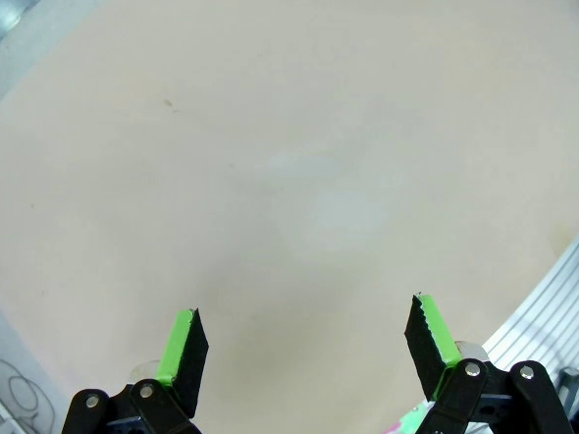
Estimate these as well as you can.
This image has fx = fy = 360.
Is the point at column 145, row 30 in excess of 16cm from the lens? Write 1 for yes and 0 for no.
1
How far is the point at column 271, row 399 away from the point at column 430, row 222? Tell me briefly.
The distance is about 25.3cm.
How distant is the point at column 463, row 35 from the point at column 276, row 206? Tell me briefly.
About 30.8cm, straight-line.
15cm — is the point at column 497, row 161 closer than that to the camera? Write 1 for yes and 0 for no.
0
Estimate how far from the lens the point at column 463, row 35 is. Tell me briefly.
It's about 35.9cm away.
What depth would a depth sensor at the camera report for the point at column 430, row 222? Tell me briefly.
The camera is 35.7cm from the point at column 430, row 222.
How long would a straight line from the point at column 145, row 30 to the point at column 415, row 129 be? Tell me briefly.
~31.4cm
please estimate depth for the point at column 271, row 399
Tell me briefly.
About 34.8cm.
